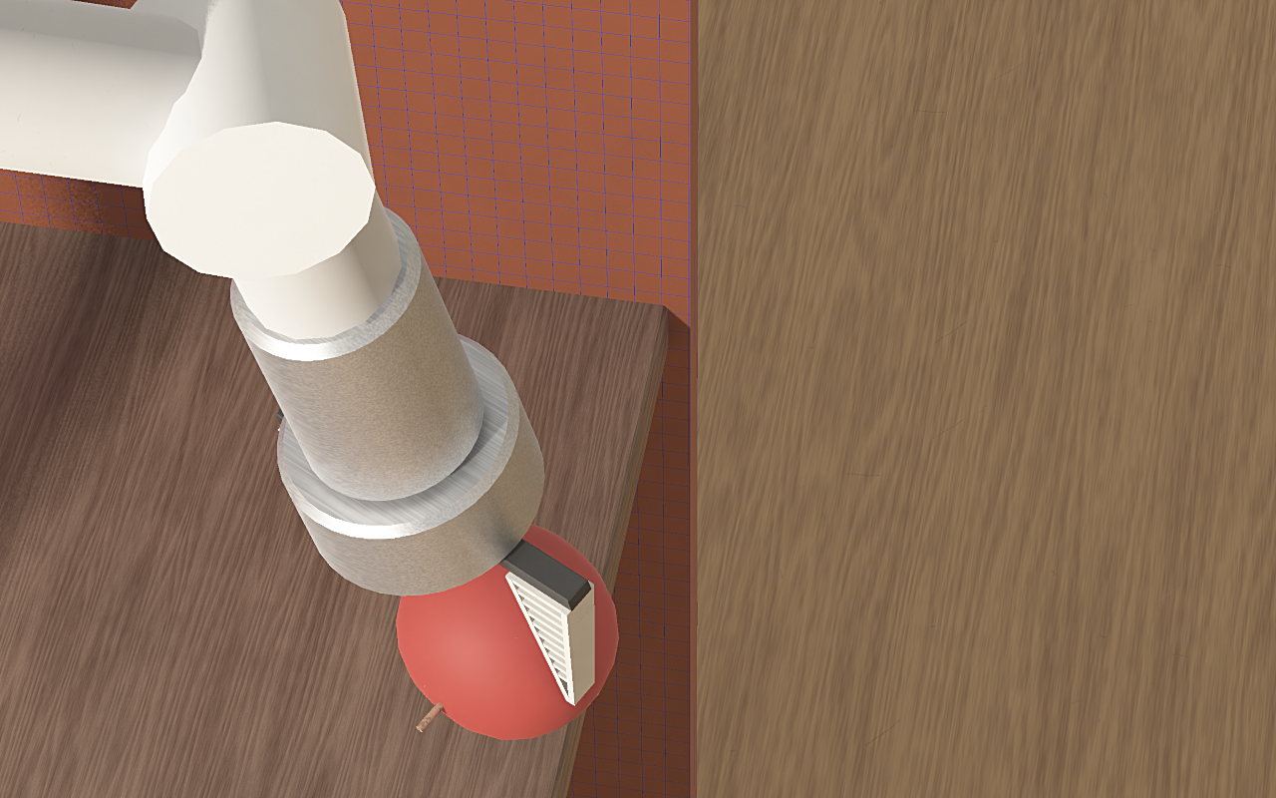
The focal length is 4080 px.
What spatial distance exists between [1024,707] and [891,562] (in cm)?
13.8

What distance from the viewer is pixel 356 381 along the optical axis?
108.9 centimetres

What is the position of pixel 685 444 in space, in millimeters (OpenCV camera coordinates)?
(22, 21, 1892)

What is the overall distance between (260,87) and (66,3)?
5.5 cm

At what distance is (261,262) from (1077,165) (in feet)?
6.00

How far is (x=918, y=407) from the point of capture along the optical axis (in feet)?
8.77

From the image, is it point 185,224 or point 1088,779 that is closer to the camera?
point 185,224

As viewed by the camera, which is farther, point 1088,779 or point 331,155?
point 1088,779

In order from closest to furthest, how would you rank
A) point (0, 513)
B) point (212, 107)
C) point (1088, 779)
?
point (212, 107) → point (0, 513) → point (1088, 779)

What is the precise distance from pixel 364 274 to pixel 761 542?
154.7cm

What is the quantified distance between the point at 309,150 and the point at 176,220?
3.9cm

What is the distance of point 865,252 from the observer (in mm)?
2761

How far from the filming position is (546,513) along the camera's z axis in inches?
68.67

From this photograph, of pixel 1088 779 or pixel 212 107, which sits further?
pixel 1088 779

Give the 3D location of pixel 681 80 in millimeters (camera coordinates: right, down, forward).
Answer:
(18, -133, 1708)

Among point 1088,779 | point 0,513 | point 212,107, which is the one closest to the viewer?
point 212,107

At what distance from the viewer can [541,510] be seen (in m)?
1.75

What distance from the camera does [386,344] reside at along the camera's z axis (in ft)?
3.55

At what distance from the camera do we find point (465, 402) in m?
1.13

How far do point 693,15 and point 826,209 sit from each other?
3.623 feet

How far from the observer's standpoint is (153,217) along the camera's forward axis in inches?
39.85

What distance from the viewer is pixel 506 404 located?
3.773 ft

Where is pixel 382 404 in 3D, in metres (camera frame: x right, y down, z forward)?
(-0.069, 0.001, 1.100)
